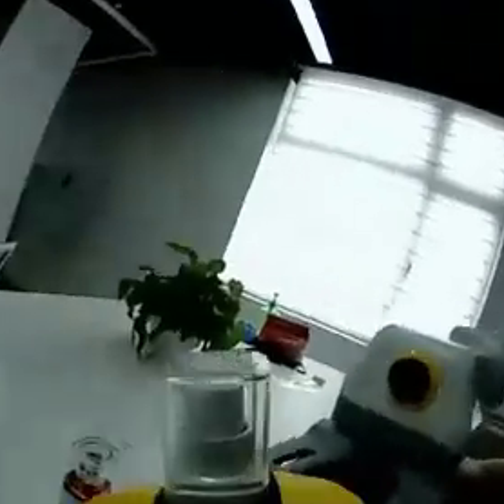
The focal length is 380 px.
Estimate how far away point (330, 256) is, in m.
2.46
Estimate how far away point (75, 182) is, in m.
3.28
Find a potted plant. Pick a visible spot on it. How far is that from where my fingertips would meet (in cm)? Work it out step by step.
Where the fingertips would meet: at (208, 450), depth ≈ 12.4 cm
Potted plant: at (194, 305), depth ≈ 104.3 cm
Ahead = object depth - fingertip depth = 104.3 - 12.4 = 91.9 cm
Right of the fingertips ≈ -5.5 cm
Down from the fingertips ≈ -4.5 cm
Straight-line distance = √(ahead² + right² + down²) = √(91.9² + (-5.5)² + (-4.5)²) = 92.2 cm
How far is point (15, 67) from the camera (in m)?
2.16
